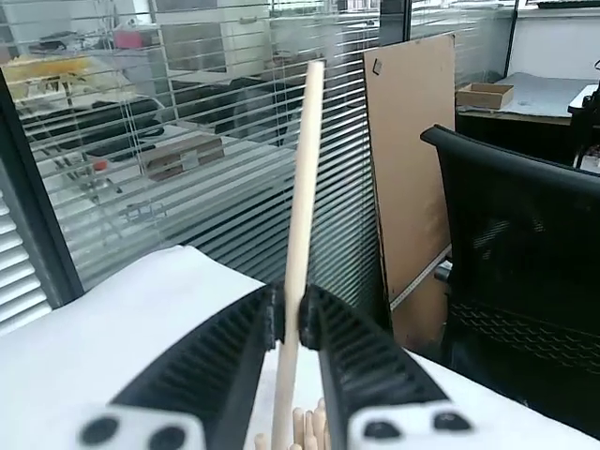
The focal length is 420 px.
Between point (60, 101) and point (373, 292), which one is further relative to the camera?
point (373, 292)

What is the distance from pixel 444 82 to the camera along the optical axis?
4.315ft

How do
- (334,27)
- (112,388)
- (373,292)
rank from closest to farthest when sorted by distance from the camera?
(112,388), (334,27), (373,292)

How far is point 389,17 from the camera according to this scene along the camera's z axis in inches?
43.37

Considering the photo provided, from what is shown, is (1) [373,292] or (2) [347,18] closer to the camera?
(2) [347,18]

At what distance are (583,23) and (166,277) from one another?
1.931 m

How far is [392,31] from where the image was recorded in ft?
3.690

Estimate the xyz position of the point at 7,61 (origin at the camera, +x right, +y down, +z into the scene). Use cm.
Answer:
(-36.3, -19.7, 50.6)

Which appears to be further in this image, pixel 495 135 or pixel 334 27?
pixel 495 135

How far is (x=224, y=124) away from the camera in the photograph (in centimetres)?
78.6

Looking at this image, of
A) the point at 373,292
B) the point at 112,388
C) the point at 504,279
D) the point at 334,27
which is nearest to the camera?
the point at 112,388

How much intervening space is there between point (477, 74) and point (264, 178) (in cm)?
119.5

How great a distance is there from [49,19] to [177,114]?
22.0cm

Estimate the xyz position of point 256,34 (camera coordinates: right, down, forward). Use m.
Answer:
(-0.098, -0.357, 0.792)

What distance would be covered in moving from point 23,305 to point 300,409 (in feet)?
1.355

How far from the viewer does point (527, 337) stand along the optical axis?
0.670m

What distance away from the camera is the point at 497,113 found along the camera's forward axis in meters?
1.471

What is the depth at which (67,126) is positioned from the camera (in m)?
0.578

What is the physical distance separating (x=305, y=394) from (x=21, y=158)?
17.02 inches

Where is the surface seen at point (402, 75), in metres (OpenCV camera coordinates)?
(0.252, -0.403, 1.140)

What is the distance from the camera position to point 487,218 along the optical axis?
59.0cm

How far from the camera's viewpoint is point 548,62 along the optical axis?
184.3 centimetres

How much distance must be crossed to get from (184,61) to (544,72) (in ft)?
5.777
